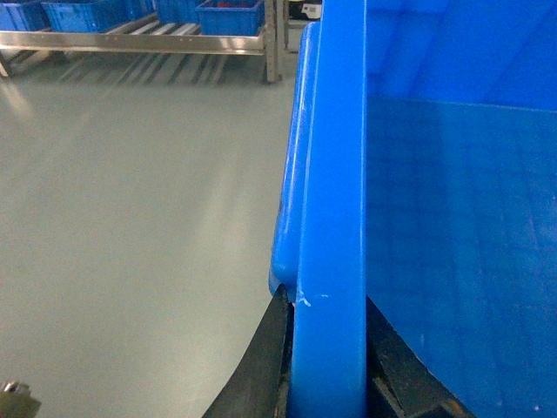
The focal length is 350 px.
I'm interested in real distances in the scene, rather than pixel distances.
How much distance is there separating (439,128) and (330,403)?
27.7 centimetres

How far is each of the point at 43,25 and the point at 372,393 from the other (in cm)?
267.7

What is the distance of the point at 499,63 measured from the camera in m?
0.265

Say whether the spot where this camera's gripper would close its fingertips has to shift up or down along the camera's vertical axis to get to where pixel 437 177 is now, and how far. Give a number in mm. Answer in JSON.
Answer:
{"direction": "up", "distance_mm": 54}

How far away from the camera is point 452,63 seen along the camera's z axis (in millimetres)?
268

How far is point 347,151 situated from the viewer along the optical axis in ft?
0.288

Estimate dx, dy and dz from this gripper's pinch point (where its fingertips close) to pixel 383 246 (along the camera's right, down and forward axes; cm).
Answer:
(5.9, -0.2, 15.2)

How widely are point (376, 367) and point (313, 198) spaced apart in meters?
0.039

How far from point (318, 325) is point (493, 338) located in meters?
0.208

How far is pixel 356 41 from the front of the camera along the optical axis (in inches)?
4.17

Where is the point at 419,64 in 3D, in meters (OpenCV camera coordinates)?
(0.100, -0.118, 0.270)

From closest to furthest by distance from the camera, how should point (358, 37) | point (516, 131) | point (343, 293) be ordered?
1. point (343, 293)
2. point (358, 37)
3. point (516, 131)

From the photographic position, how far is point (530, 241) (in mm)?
254

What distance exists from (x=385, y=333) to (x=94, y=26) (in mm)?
2431

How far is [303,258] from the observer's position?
7.6 cm

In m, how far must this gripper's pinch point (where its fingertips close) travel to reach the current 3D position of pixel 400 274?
0.160

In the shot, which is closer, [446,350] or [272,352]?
[272,352]

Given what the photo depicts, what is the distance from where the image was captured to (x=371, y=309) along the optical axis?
0.273ft

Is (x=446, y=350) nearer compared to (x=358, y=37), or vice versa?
(x=358, y=37)

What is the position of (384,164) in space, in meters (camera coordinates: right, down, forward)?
(0.075, -0.042, 0.277)

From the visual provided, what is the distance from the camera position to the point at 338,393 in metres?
0.064

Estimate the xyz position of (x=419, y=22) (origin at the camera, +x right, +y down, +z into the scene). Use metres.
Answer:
(0.087, -0.131, 0.234)

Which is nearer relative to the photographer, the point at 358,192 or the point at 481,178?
the point at 358,192

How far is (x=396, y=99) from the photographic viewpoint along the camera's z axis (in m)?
0.300

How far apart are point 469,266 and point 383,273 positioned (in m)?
0.061

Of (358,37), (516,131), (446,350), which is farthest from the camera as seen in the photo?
(516,131)

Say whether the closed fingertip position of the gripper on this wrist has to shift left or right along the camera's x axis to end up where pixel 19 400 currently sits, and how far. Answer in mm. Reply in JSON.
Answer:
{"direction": "left", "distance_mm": 284}
